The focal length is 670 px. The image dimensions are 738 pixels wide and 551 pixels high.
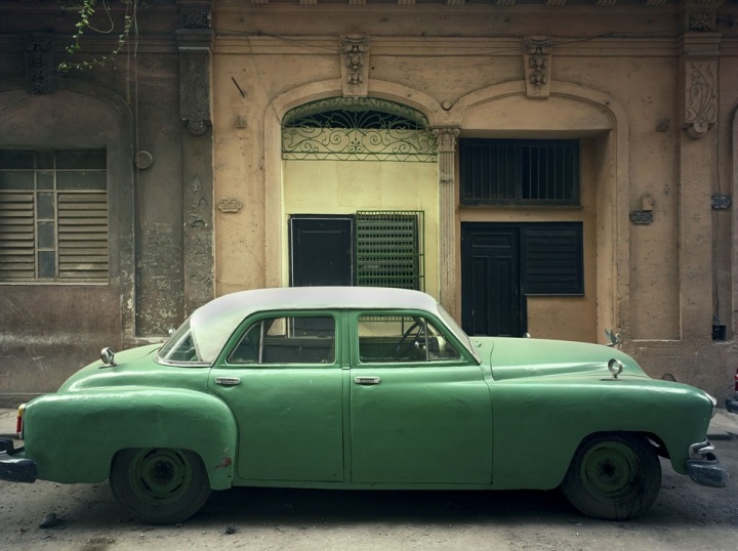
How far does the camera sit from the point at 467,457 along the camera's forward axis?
4.57 meters

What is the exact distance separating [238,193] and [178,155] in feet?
2.96

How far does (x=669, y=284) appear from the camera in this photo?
8867 millimetres

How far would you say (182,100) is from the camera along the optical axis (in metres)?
8.50

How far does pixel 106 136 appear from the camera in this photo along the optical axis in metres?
8.59

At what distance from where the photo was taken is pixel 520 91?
886cm

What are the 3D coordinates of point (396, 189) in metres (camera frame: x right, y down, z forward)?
(0.38, -1.20, 9.32)

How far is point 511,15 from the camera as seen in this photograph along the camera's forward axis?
29.1ft

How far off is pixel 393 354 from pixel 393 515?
3.84ft

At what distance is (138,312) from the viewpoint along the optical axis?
8.63 meters

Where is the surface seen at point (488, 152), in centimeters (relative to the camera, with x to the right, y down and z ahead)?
(169, -175, 944)

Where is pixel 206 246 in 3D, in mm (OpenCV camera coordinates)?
(-2092, -376, 8586)

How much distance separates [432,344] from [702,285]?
18.4ft

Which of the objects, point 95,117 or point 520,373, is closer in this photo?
point 520,373

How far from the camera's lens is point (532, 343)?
559 centimetres

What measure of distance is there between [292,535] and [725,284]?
7047mm

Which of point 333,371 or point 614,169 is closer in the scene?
point 333,371

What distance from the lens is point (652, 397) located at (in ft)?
14.9

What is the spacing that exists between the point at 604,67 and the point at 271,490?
694 centimetres

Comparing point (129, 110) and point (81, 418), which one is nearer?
point (81, 418)

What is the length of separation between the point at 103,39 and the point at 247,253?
11.0 feet
